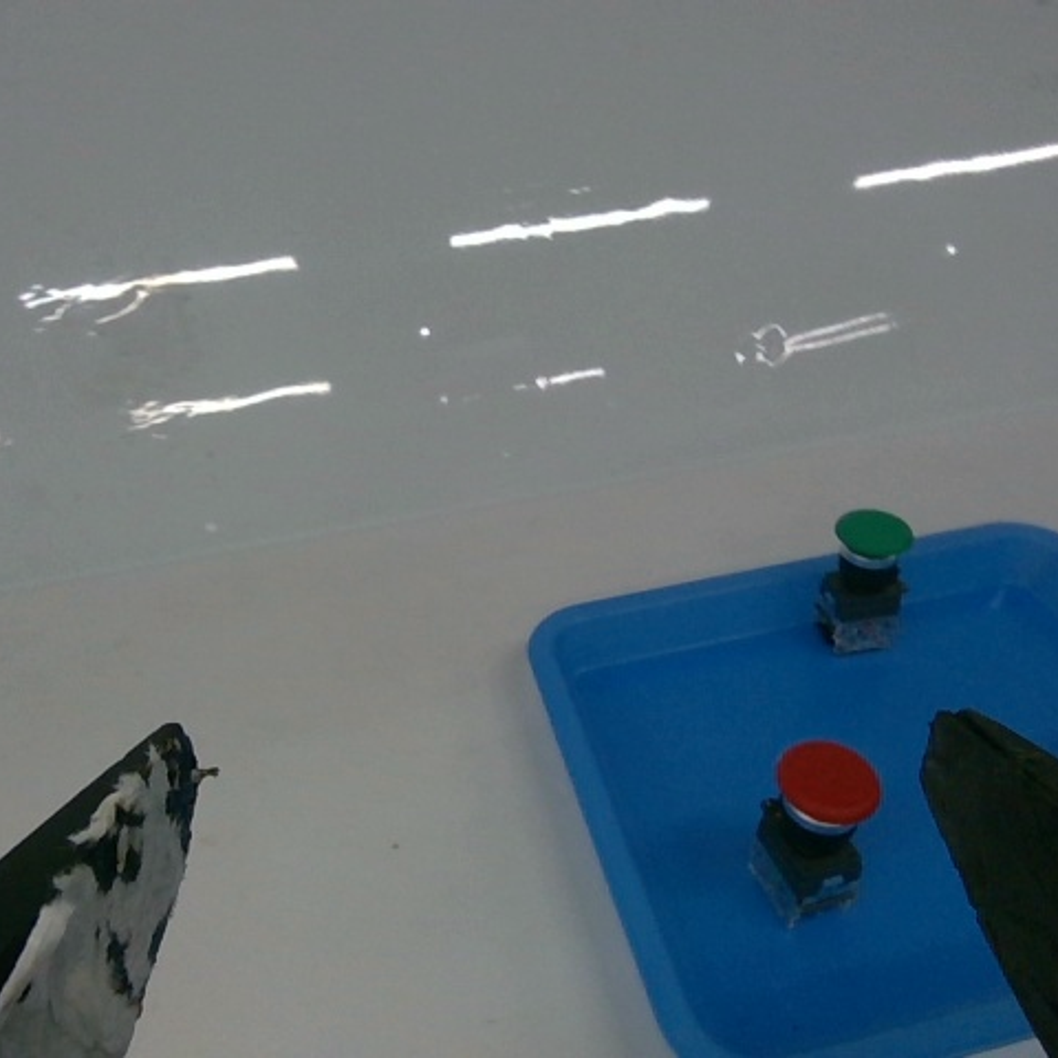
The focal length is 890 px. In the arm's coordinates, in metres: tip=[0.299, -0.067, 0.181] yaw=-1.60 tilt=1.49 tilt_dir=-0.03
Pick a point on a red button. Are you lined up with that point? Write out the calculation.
Red button: at (821, 805)
Going straight down, the gripper lands: below the picture
Offset right in the picture ≈ 0.100 m
Offset up in the picture ≈ 0.143 m
Picture right, in the arm's axes = (cos(yaw), sin(yaw)) = (cos(-1.60), sin(-1.60)) = (-0.029, -1.000)
Picture up, in the arm's axes = (-sin(yaw), cos(yaw)) = (1.000, -0.029)
Move = offset right × picture right + offset up × picture up = 0.100 × (-0.029, -1.000) + 0.143 × (1.000, -0.029) = (0.140, -0.104) m
New position = tip + move = (0.299, -0.067) + (0.140, -0.104) = (0.439, -0.171) m
Distance to move = √(0.140² + (-0.104)²) = 0.174 m
Lined up (within 0.02 m)? 0.174 ≥ 0.02, so no
